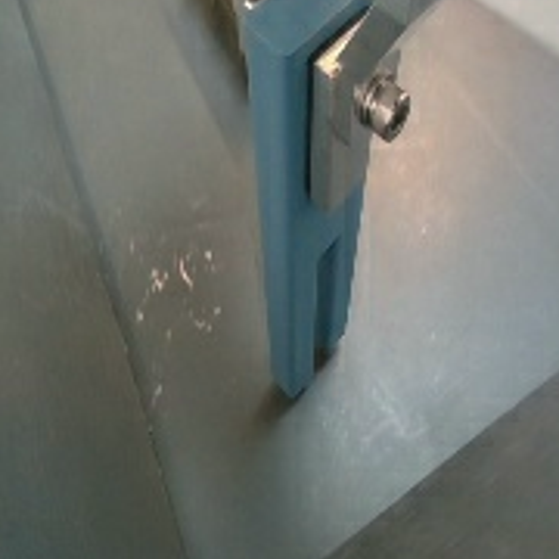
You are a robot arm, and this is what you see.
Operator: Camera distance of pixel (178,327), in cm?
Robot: Around 25.8 cm.
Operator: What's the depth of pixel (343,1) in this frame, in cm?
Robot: Roughly 12.3 cm from the viewpoint.
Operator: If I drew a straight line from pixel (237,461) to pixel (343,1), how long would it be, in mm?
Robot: The distance is about 165 mm.
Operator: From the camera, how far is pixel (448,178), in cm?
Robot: Approximately 29.8 cm.
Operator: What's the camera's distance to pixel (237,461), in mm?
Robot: The depth is 232 mm.
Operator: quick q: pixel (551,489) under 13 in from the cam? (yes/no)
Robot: yes
